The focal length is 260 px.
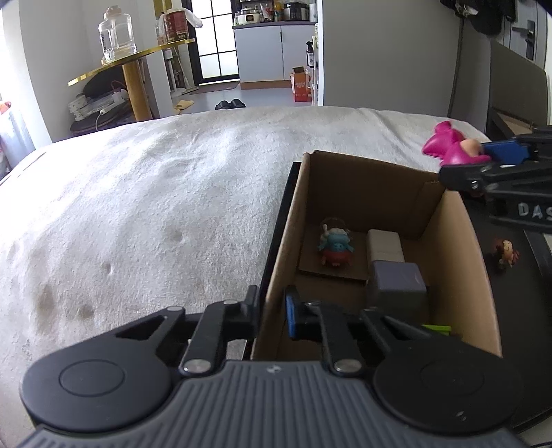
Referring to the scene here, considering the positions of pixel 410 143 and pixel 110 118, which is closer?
pixel 410 143

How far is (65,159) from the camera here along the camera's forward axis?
23.30 inches

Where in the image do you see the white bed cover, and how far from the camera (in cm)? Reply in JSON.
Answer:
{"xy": [155, 193], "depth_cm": 38.5}

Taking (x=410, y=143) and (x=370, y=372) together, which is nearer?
(x=370, y=372)

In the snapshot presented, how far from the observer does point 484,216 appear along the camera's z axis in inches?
11.56

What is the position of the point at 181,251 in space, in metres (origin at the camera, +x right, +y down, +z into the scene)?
(-0.106, 0.026, 0.286)

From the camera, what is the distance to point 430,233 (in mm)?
241

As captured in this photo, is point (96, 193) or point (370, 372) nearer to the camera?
point (370, 372)

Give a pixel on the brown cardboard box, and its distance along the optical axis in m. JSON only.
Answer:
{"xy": [459, 255], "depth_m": 0.175}

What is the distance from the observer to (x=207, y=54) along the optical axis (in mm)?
2551

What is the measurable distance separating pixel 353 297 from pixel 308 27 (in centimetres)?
266.9

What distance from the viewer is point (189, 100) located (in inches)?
95.24

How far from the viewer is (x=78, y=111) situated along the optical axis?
110.2 centimetres

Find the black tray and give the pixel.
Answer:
(538,283)

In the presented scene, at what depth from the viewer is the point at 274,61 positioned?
2227 mm

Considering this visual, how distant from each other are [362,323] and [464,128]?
743 mm

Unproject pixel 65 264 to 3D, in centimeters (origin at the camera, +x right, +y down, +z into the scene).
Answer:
(-30.4, 5.1, 28.6)

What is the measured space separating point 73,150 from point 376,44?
157.7 cm

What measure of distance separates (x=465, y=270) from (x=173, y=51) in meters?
3.352

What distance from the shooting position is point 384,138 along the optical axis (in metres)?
0.500
